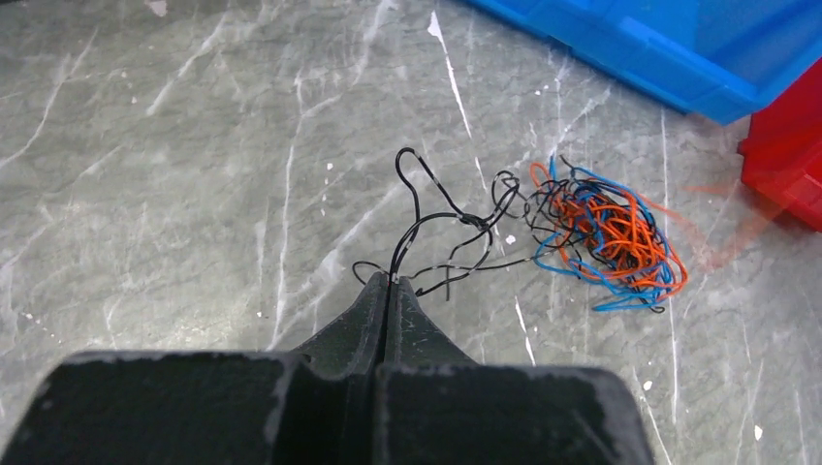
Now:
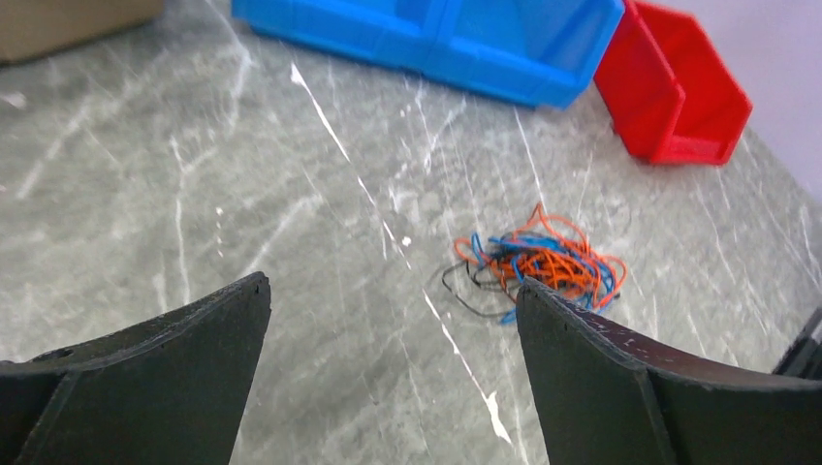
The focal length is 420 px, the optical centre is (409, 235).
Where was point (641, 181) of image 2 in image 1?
[783, 227]
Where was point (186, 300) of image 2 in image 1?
[282, 254]
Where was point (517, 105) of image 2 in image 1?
[666, 107]
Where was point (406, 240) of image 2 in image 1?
[510, 238]
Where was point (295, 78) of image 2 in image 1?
[432, 30]
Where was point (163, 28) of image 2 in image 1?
out of view
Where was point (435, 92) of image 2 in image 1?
[579, 74]
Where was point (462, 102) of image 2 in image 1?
[606, 91]
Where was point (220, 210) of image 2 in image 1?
[331, 166]
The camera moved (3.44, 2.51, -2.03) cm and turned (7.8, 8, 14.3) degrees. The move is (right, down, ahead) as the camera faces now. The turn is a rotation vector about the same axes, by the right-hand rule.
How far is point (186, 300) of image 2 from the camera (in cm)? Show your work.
Match in image 1: (282, 254)
Lens distortion: small
Corrected for the turn = (282, 254) rotated by (-7.8, -8, -14.3) degrees = (229, 355)
Disparity in y = 355 - 300 = 55 px
Pixels from centre = 355 - 235 = 120 px
Depth = (focal length · move down - pixels from centre · move ahead) / disparity = (420 · 2.51 - 120 · (-2.03)) / 55 = (1054.2 - (-243.6)) / 55 = 1297.8 / 55 = 23.6 cm
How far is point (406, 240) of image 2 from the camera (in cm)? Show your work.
Match in image 1: (510, 238)
Lens distortion: small
Corrected for the turn = (510, 238) rotated by (-7.8, -8, -14.3) degrees = (455, 277)
Disparity in x = 455 - 406 = 49 px
Pixels from centre = 455 - 409 = 46 px
Depth = (focal length · move right - pixels from centre · move ahead) / disparity = (420 · 3.44 - 46 · (-2.03)) / 49 = (1444.8 - (-93.38)) / 49 = 1538.18 / 49 = 31.4 cm
